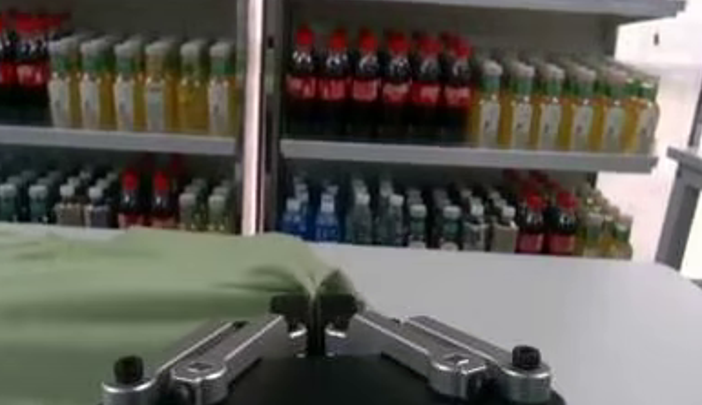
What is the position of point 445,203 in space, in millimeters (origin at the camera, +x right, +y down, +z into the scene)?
(227, 3, 1447)

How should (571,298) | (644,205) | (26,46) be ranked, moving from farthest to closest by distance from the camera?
(644,205)
(26,46)
(571,298)

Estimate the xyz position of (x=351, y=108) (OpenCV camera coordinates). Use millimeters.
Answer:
(-1, -213, 1363)

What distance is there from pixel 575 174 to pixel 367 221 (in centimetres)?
62.3

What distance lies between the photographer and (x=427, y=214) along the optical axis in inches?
57.62

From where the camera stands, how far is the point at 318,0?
150.4cm

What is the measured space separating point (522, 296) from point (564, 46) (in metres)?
1.300

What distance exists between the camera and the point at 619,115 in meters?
1.346

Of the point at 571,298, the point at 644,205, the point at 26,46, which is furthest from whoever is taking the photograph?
the point at 644,205

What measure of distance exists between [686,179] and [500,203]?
0.402 meters

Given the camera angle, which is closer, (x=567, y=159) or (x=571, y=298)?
(x=571, y=298)

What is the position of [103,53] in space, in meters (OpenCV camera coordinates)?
(-0.555, -0.332, 1.315)

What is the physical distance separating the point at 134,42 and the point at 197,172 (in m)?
0.360

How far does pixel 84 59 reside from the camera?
129.5 cm

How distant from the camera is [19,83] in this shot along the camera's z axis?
1.294m

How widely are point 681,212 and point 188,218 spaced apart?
1050mm

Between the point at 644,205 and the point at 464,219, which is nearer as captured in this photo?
the point at 464,219

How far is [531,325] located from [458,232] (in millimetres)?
959

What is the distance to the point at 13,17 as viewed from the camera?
1.307 m

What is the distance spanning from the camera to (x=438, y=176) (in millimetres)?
1608

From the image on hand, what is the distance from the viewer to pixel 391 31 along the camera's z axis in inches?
59.97

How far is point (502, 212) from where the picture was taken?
140.9cm

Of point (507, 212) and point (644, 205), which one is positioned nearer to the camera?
point (507, 212)
